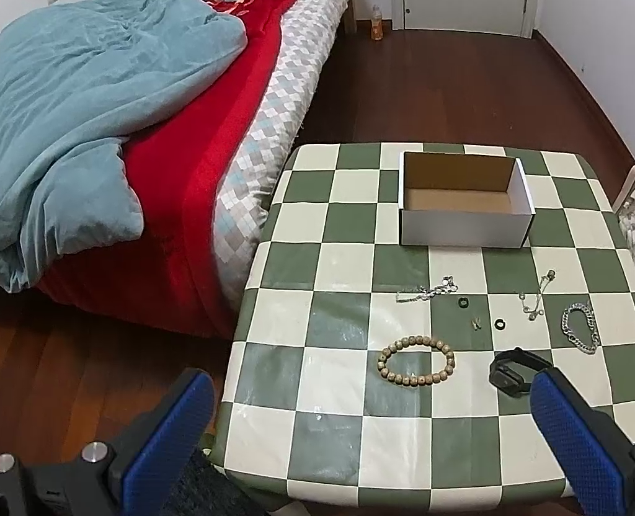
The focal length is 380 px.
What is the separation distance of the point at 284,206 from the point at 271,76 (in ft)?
1.503

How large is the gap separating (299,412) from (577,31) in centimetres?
212.4

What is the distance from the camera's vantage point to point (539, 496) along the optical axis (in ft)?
0.980

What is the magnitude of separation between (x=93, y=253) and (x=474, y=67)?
194.5 centimetres

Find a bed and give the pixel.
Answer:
(121, 135)

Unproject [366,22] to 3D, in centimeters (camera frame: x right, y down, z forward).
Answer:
(27.3, -155.3, 214.2)

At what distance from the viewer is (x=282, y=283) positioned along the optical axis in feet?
1.709

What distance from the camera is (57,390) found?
3.156 feet

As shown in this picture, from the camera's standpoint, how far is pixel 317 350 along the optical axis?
1.482 feet

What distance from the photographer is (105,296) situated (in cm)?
76.0

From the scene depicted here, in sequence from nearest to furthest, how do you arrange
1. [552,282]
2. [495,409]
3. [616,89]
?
[495,409] < [552,282] < [616,89]

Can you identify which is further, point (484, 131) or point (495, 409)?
point (484, 131)

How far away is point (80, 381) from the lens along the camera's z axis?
0.974 m

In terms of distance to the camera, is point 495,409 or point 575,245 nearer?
point 495,409

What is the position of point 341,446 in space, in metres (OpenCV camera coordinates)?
(0.021, 0.204, 0.376)

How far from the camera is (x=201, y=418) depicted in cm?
10.3

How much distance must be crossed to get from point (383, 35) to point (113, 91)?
6.561 feet

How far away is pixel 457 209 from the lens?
1.802 ft
